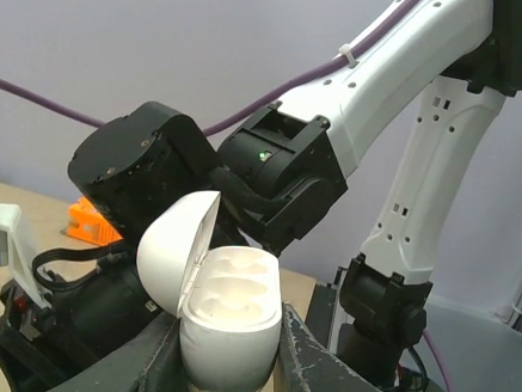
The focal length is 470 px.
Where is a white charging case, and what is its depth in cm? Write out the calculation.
Location: (222, 289)
Edges: (175, 203), (265, 382)
Apparent size = √((265 − 175)² + (382 − 203)²) = 200 px
Physical size ≈ 5.1 cm
Distance from the camera = focal length × physical size ÷ apparent size = 470 × 5.1 ÷ 200 = 12.0 cm
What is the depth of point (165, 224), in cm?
11.6
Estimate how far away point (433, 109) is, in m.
0.413
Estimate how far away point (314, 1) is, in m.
0.688
